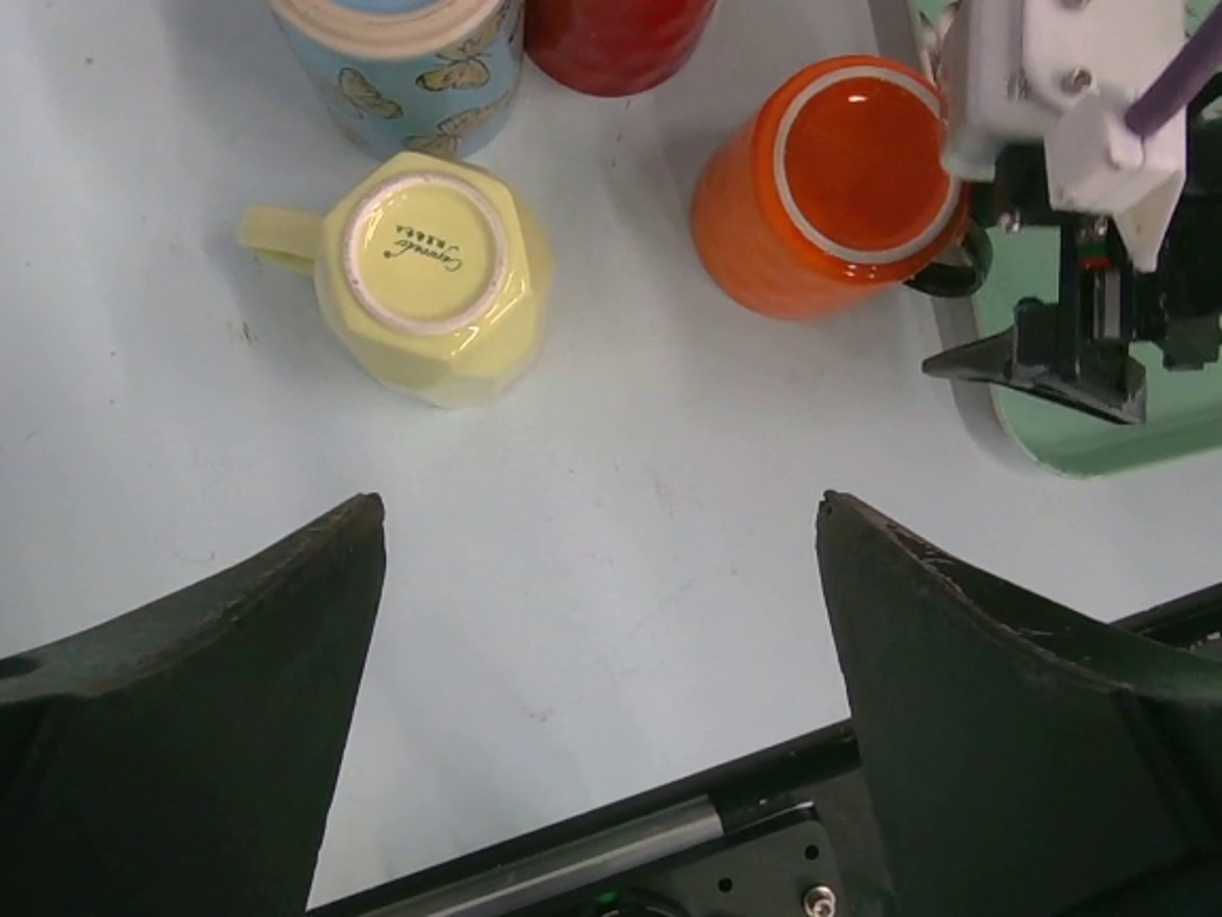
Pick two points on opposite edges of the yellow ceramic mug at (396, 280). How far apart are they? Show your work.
Actual span: about 6.6 cm
Endpoints: (340, 336), (498, 181)
Span in the image = sqrt((498 - 340)^2 + (336 - 181)^2) = 221 px
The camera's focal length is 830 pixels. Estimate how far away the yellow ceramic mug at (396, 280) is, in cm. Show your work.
Distance = focal length * actual span / span in the image = 830 * 6.6 / 221 = 24.8 cm
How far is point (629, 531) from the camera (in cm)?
36.2
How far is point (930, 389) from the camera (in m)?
0.378
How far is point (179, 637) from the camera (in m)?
0.084
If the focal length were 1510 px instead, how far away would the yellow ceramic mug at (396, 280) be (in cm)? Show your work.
Distance = focal length * actual span / span in the image = 1510 * 6.6 / 221 = 45.1 cm
